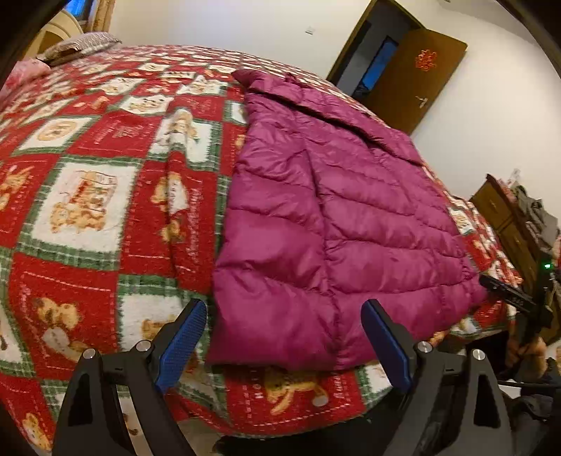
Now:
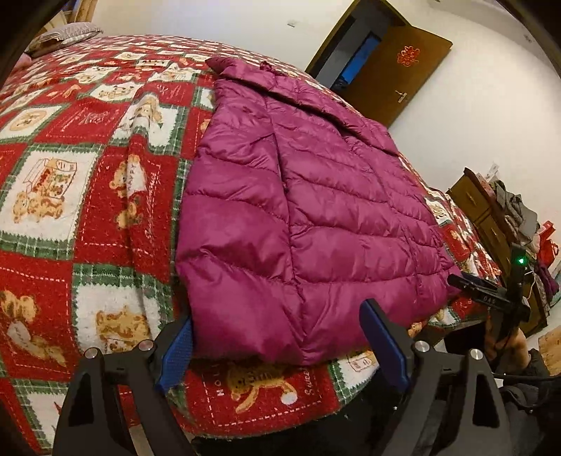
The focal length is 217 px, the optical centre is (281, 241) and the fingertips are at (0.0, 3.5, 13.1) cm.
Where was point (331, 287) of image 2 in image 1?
[363, 298]
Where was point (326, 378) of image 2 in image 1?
[354, 383]
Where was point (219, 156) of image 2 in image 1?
[257, 173]
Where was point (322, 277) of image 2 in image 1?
[354, 289]
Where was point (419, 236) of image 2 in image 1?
[443, 247]
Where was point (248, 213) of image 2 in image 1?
[288, 229]
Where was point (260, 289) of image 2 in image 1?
[297, 300]
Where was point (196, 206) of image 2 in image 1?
[238, 222]
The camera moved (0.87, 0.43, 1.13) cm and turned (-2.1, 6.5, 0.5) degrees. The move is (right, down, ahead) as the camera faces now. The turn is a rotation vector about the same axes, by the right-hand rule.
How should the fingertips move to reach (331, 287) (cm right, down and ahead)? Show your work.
Match in image 1: (363, 298)
Lens distortion: small
With the camera's turn undone = (363, 298) rotated by (2.1, -6.5, -0.5) degrees = (336, 287)
Parallax in x = 336 - 331 = 5 px, too small to triangulate
Depth ≈ 14.4 cm
Right of the camera ≈ 3.4 cm
Down from the camera ≈ 3.2 cm
Offset = (right, down, depth) - fingertips = (3.4, 3.2, 14.4) - (0.0, 3.5, 13.1) = (3.4, -0.3, 1.3) cm
Between the fingers? maybe
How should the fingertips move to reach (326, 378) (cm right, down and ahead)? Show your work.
Match in image 1: (354, 383)
Lens distortion: too large to triangulate
Depth ≈ 13.0 cm
Right of the camera ≈ 3.2 cm
Down from the camera ≈ 9.8 cm
Offset = (right, down, depth) - fingertips = (3.2, 9.8, 13.0) - (0.0, 3.5, 13.1) = (3.2, 6.3, -0.1) cm
Between the fingers? no
